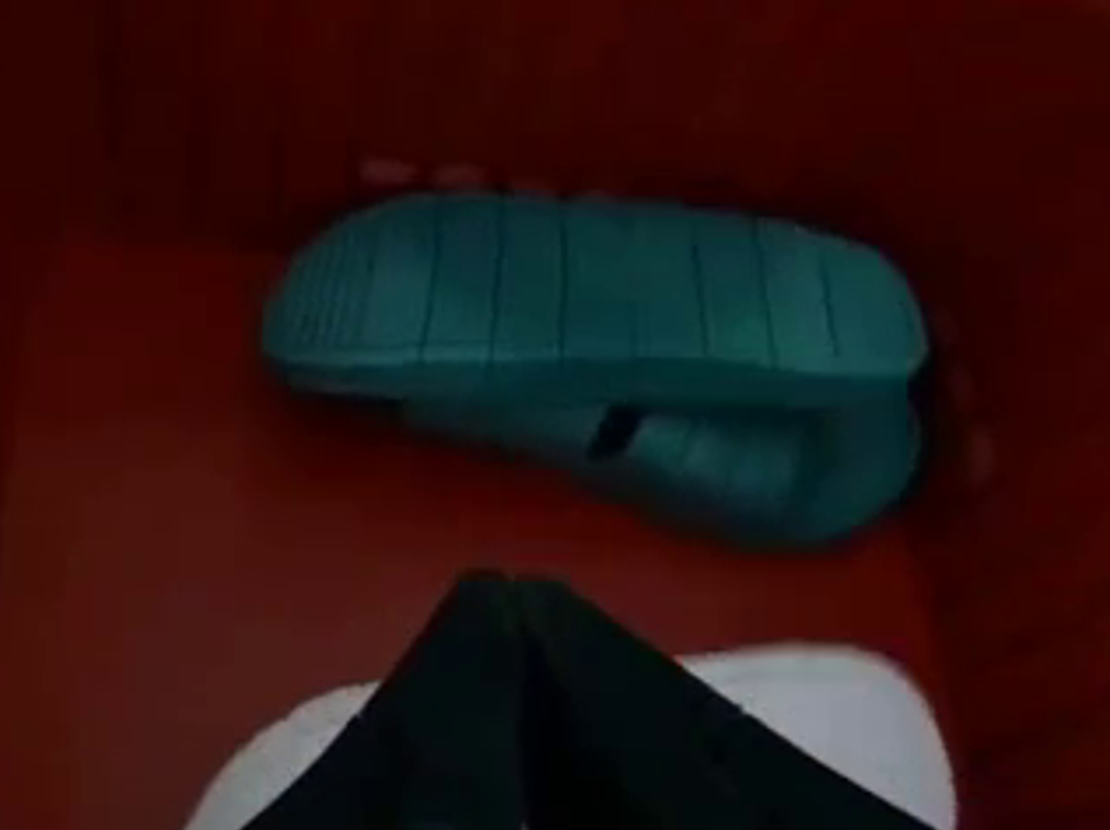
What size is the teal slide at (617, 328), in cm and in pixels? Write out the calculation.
True size ≈ 25.1 cm
Opposite edges: (326, 228), (921, 434)
Size in pixels = √((921 − 326)² + (434 − 228)²) = 630 px
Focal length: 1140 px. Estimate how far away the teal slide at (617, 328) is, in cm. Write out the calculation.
Distance = focal length × true size / size in pixels = 1140 × 25.1 / 630 = 45.4 cm
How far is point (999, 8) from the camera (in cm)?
39.0
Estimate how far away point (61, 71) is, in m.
0.413
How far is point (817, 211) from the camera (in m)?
0.471
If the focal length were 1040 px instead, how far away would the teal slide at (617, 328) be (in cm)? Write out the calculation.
Distance = focal length × true size / size in pixels = 1040 × 25.1 / 630 = 41.4 cm
